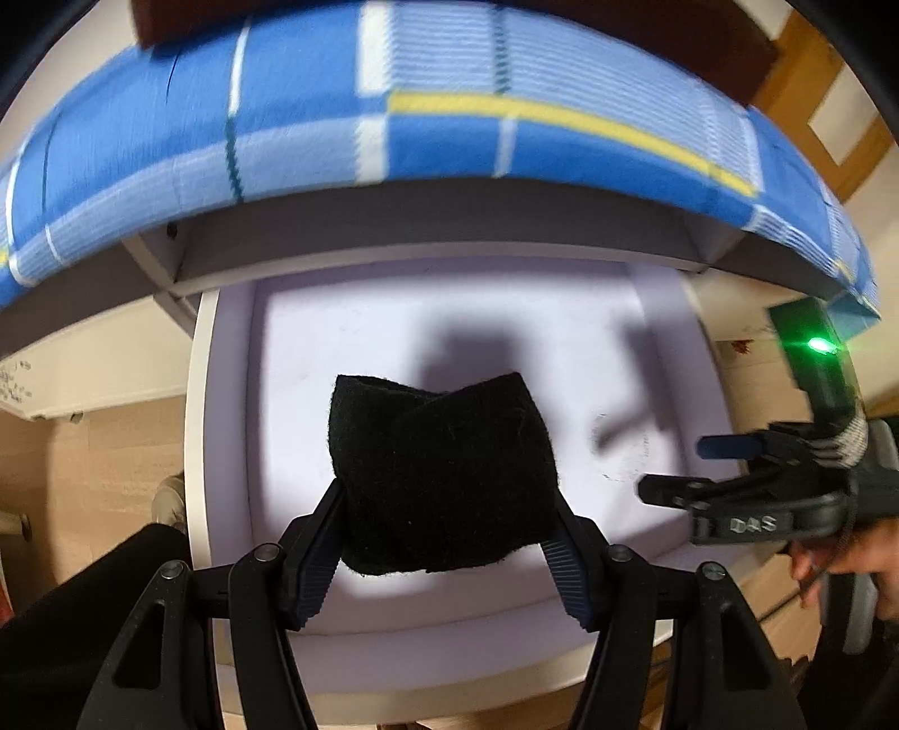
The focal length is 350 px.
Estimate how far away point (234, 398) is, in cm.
22.9
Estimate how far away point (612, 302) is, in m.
0.34
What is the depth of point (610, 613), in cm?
5.1
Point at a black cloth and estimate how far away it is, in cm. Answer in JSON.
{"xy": [450, 480], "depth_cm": 8.6}
